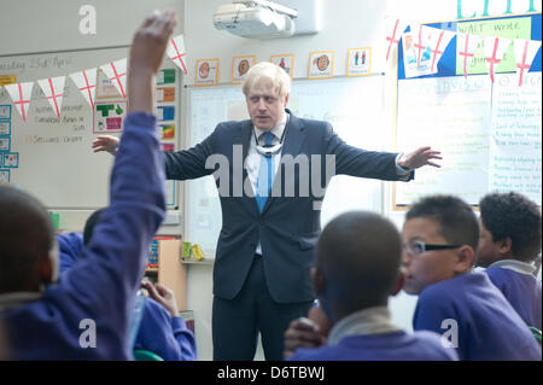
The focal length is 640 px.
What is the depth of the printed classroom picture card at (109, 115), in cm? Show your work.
Opposite edges: (109, 100), (109, 132)
True span ≈ 22.8 cm
Apparent span = 132 - 100 = 32 px
Depth = focal length * true span / apparent span = 640 * 22.8 / 32 = 456.0 cm
